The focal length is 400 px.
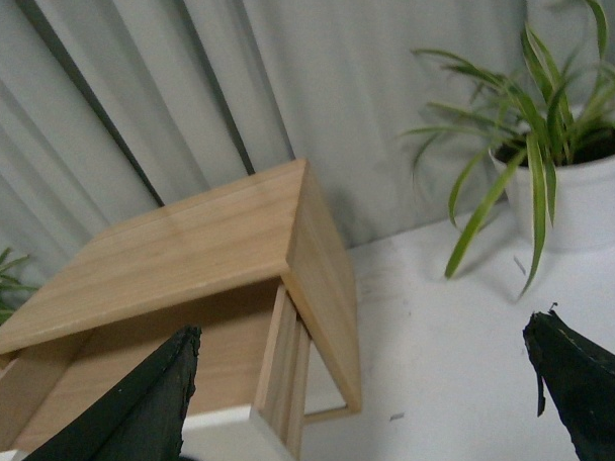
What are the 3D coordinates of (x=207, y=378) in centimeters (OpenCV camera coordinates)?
(-9.1, 13.5, 36.4)

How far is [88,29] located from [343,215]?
17.23 inches

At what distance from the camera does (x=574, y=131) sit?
481 mm

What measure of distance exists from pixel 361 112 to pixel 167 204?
0.333 metres

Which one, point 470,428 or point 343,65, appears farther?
point 343,65

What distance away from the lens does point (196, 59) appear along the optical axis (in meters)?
0.538

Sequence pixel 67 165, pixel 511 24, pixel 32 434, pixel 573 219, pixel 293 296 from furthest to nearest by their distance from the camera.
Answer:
pixel 67 165, pixel 511 24, pixel 573 219, pixel 32 434, pixel 293 296

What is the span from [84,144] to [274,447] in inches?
21.24

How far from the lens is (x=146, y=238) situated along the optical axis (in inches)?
20.16

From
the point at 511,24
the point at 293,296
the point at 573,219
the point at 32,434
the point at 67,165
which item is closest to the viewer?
the point at 293,296

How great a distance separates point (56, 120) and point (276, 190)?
1.164 feet

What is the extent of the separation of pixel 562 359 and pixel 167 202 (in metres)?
0.628

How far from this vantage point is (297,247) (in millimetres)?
371

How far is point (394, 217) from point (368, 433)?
35.8cm

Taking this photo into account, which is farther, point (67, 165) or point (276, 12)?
point (67, 165)

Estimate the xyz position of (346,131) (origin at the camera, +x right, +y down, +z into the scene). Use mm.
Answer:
(57, -143, 588)

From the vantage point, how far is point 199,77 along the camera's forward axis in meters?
0.544

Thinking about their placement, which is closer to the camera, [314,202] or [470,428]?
[470,428]

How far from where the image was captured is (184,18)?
516 mm

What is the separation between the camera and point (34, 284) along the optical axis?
2.441 ft

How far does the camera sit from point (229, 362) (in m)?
0.372

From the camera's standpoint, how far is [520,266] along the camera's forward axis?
0.513 meters

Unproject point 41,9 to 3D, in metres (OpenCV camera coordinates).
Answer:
(-0.330, -0.275, 0.505)
